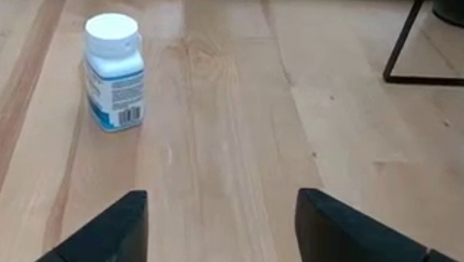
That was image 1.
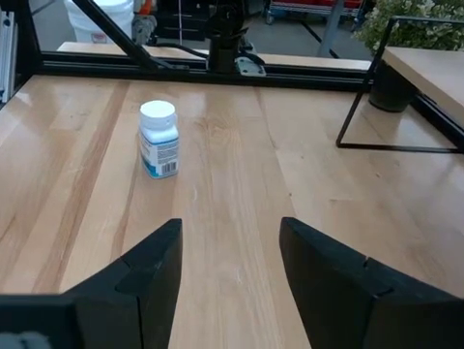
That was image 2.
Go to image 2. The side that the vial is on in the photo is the left.
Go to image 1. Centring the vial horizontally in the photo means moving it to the right.
